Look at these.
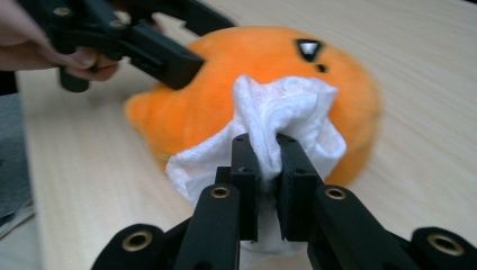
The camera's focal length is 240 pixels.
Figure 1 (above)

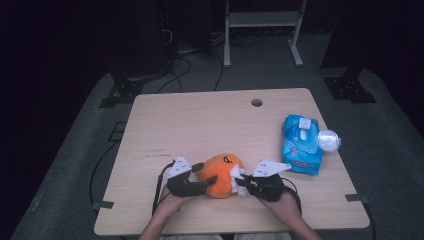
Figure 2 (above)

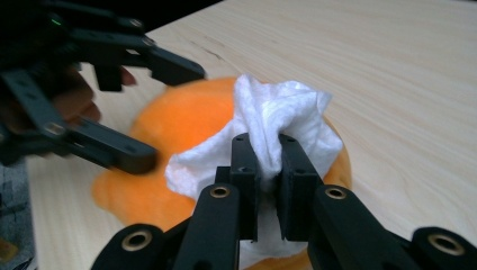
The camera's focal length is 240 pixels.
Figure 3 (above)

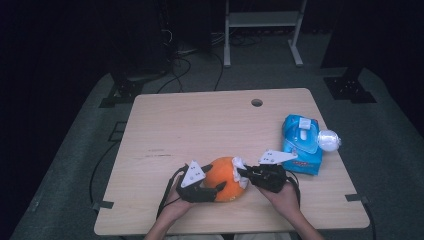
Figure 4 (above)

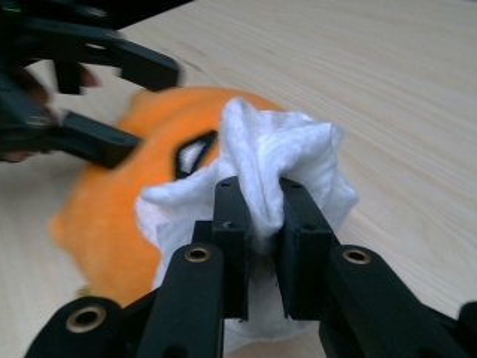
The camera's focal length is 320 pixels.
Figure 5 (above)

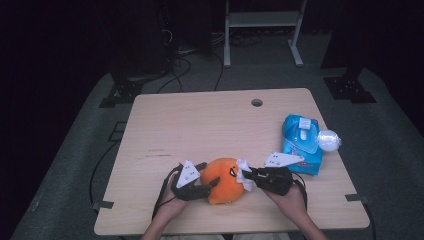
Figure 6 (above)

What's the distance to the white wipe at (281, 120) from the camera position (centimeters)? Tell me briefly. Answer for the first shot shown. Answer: Roughly 9.4cm.
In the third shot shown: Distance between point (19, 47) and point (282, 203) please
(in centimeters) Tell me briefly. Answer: Best guess: 16.2cm.
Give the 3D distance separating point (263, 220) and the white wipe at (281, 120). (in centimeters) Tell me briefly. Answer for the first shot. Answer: roughly 3.8cm
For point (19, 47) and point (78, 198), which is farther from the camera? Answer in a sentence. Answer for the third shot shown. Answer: Point (78, 198) is more distant.
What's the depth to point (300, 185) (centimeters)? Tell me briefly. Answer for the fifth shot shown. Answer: Approximately 9.7cm.
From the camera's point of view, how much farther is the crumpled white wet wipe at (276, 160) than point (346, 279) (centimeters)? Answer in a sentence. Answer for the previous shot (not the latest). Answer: The crumpled white wet wipe at (276, 160) is 3.7cm farther back.
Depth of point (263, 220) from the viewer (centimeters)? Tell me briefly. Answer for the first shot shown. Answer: 9.2cm from the camera.
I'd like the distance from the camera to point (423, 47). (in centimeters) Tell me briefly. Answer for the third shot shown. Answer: 29.3cm.
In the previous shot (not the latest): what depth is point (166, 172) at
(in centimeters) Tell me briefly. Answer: About 12.2cm from the camera.
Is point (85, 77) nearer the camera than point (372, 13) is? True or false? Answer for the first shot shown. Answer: True.
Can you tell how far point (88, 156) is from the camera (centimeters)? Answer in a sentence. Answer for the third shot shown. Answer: Point (88, 156) sits about 11.9cm away.
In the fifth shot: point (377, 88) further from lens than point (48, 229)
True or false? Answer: True.
